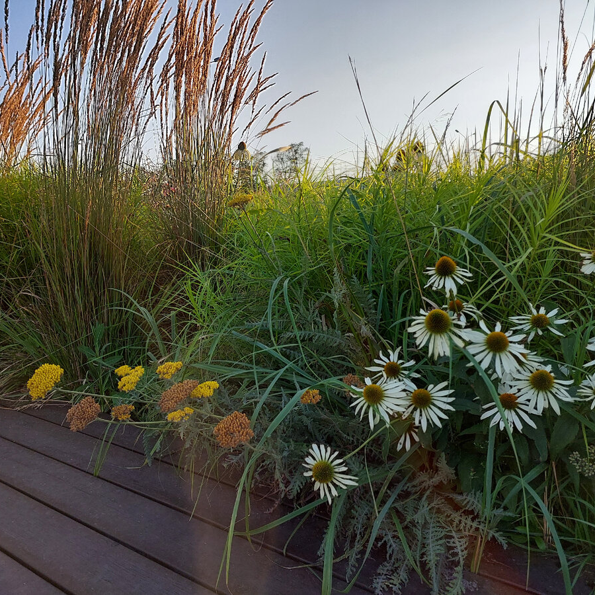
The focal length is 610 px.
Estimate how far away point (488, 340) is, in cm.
88.5
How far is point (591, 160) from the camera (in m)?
1.342
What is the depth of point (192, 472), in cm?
122.2
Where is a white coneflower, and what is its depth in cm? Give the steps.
Pixel: (538, 322)
Opposite edges: (512, 321), (568, 321)
Span in the image = 568 - 512 = 56 px
True span: about 9.0 cm
Distance from the camera = focal length * true span / span in the image = 610 * 9.0 / 56 = 98.0 cm
